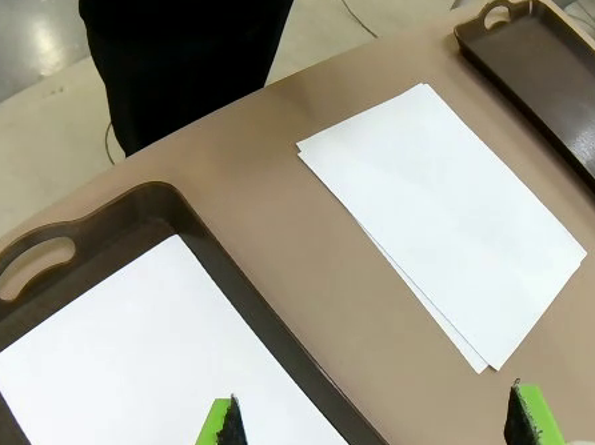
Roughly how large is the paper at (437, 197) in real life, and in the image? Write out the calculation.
Real size ≈ 29.8 cm
Edge pixels: (366, 112), (537, 318)
Apparent size = √((537 - 366)² + (318 - 112)²) = 268 px
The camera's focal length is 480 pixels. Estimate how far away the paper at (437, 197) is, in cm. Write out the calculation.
Depth = focal length × real size / apparent size = 480 × 29.8 / 268 = 53.4 cm
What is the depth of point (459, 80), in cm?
60.5
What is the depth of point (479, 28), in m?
0.645
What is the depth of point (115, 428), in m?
0.330
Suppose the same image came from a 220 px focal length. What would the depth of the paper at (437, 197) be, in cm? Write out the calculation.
Depth = focal length × real size / apparent size = 220 × 29.8 / 268 = 24.5 cm
